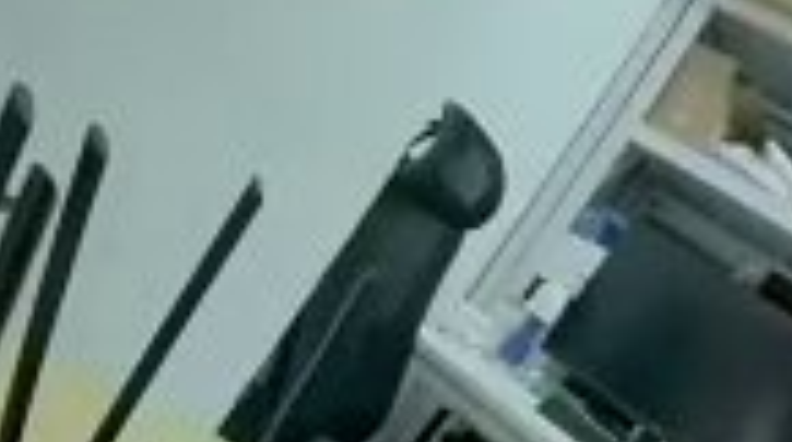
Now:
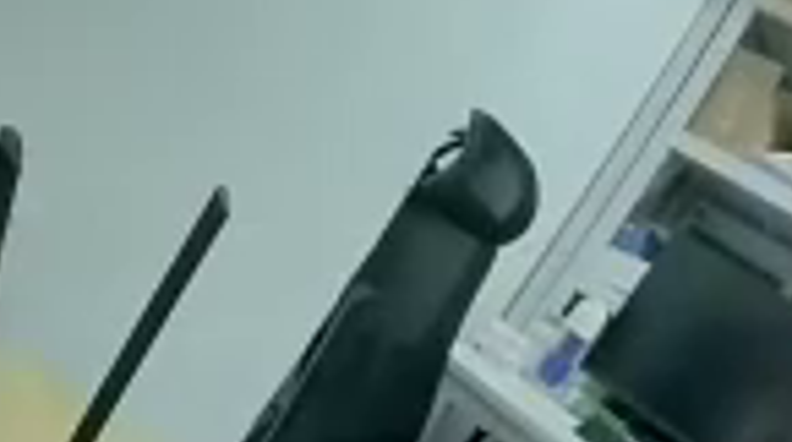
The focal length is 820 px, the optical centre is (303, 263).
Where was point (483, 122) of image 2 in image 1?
[455, 113]
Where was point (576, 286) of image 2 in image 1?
[536, 270]
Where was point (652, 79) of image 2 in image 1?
[612, 72]
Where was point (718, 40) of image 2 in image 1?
[676, 37]
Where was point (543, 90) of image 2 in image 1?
[509, 82]
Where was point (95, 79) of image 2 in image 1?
[109, 71]
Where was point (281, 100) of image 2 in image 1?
[276, 93]
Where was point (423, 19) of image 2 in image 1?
[407, 17]
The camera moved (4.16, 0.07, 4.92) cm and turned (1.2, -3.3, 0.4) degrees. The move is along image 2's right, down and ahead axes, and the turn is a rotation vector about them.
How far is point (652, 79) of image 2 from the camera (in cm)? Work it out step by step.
Same point in image 1: (612, 72)
Lens distortion: too large to triangulate
Depth ~ 201.9 cm
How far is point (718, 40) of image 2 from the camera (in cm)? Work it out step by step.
Same point in image 1: (676, 37)
Lens distortion: too large to triangulate
Depth ~ 196.4 cm
